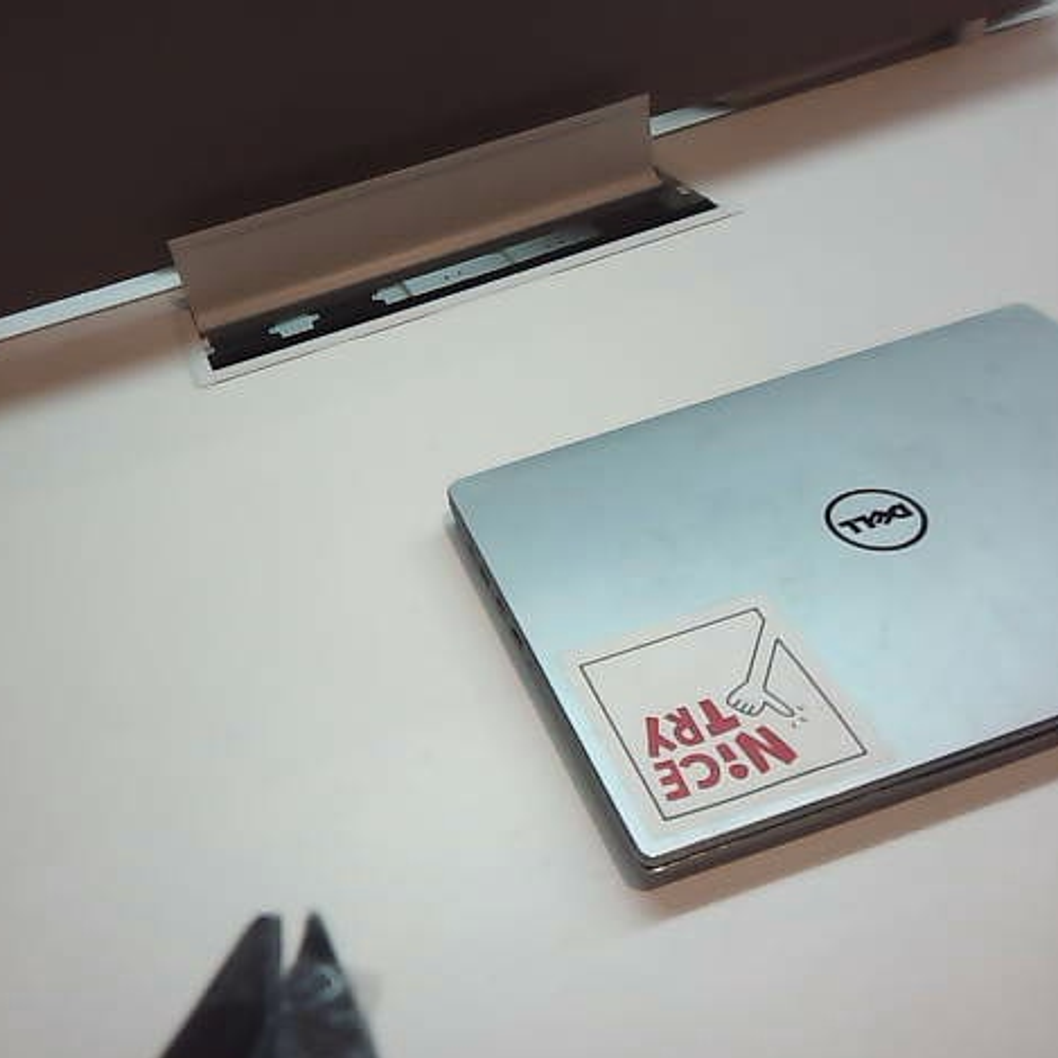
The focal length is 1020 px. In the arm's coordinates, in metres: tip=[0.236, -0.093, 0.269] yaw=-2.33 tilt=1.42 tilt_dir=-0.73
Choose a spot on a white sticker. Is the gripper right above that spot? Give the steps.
White sticker: pixel (718, 709)
Spot straight below the gripper: below the picture
Gap right in the picture ~ 0.088 m
Gap up in the picture ~ 0.218 m
Picture right, in the arm's axes = (cos(yaw), sin(yaw)) = (cos(-2.33), sin(-2.33)) = (-0.688, -0.725)
Picture up, in the arm's axes = (-sin(yaw), cos(yaw)) = (0.725, -0.688)
Move = gap right * picture right + gap up * picture up = 0.088 * (-0.688, -0.725) + 0.218 * (0.725, -0.688) = (0.098, -0.214) m
New position = tip + move = (0.236, -0.093) + (0.098, -0.214) = (0.334, -0.307) m
Length of the move = sqrt(0.098**2 + (-0.214)**2) = 0.235 m
Lined up (within 0.02 m)? 0.235 >= 0.02, so no
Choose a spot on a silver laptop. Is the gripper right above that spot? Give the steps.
Silver laptop: pixel (792, 598)
Spot straight below the gripper: below the picture
Gap right in the picture ~ 0.130 m
Gap up in the picture ~ 0.268 m
Picture right, in the arm's axes = (cos(yaw), sin(yaw)) = (cos(-2.33), sin(-2.33)) = (-0.688, -0.725)
Picture up, in the arm's axes = (-sin(yaw), cos(yaw)) = (0.725, -0.688)
Move = gap right * picture right + gap up * picture up = 0.130 * (-0.688, -0.725) + 0.268 * (0.725, -0.688) = (0.105, -0.279) m
New position = tip + move = (0.236, -0.093) + (0.105, -0.279) = (0.341, -0.372) m
Length of the move = sqrt(0.105**2 + (-0.279)**2) = 0.298 m
Lined up (within 0.02 m)? 0.298 >= 0.02, so no
